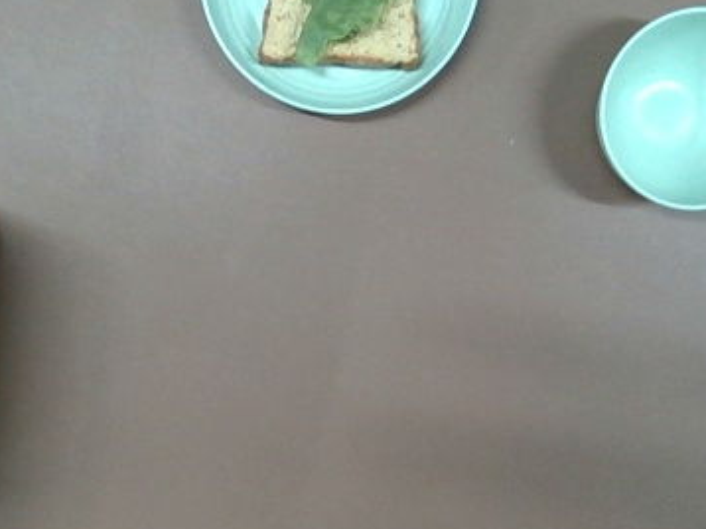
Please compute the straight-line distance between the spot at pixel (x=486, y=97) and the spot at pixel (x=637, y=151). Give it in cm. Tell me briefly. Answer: It's about 11.8 cm.
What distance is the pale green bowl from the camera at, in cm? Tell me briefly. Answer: Looks like 57.5 cm.
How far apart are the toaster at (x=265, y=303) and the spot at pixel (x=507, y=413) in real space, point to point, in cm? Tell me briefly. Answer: This photo doesn't show any toaster.
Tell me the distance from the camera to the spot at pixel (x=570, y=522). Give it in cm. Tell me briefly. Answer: Depth: 60.9 cm.
